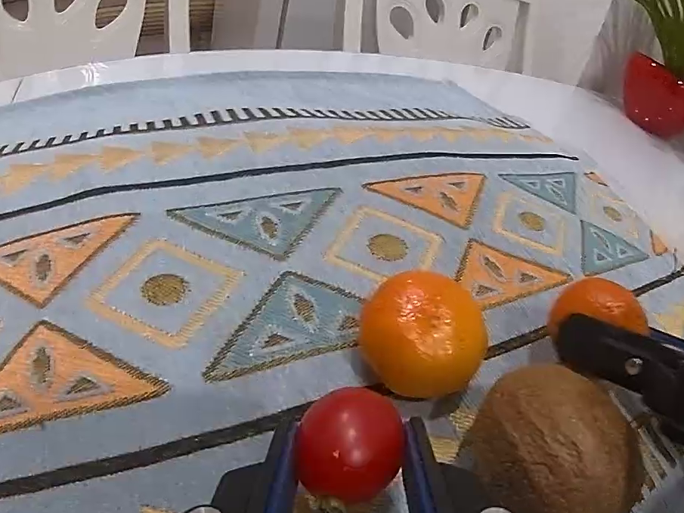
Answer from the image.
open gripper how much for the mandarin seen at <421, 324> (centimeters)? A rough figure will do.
4
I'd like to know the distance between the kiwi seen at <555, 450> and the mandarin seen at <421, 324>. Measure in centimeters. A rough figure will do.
6
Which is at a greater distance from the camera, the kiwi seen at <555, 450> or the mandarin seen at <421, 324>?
mandarin
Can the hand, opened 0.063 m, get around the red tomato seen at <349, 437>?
yes
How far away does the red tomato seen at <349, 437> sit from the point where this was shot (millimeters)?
106
